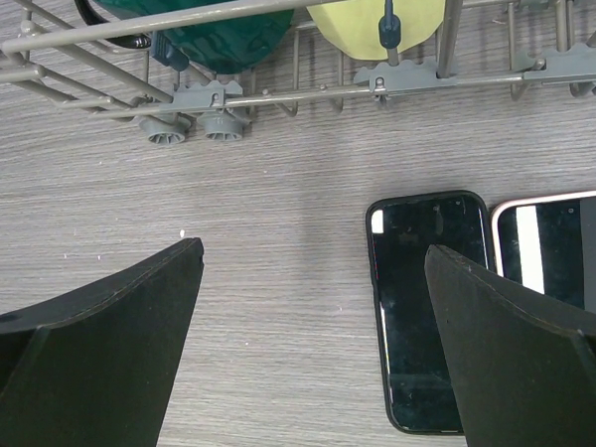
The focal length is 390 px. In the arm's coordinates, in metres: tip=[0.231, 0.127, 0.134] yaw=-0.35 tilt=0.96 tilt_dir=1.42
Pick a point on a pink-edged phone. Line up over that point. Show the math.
Pink-edged phone: at (566, 253)
Where the gripper would land: (363, 244)
Gap right in the image: about 0.122 m
Gap up in the image: about -0.004 m
Image right, in the arm's axes = (cos(yaw), sin(yaw)) = (cos(-0.35), sin(-0.35)) = (0.939, -0.343)
Image up, in the arm's axes = (-sin(yaw), cos(yaw)) = (0.343, 0.939)
Move = gap right * image right + gap up * image up = 0.122 * (0.939, -0.343) + (-0.004) * (0.343, 0.939) = (0.113, -0.046) m
Goal = tip + move = (0.231, 0.127) + (0.113, -0.046) = (0.344, 0.081) m
Distance to move = sqrt(0.113^2 + (-0.046)^2) = 0.122 m
Lined up already (within 0.02 m)? 0.122 >= 0.02, so no
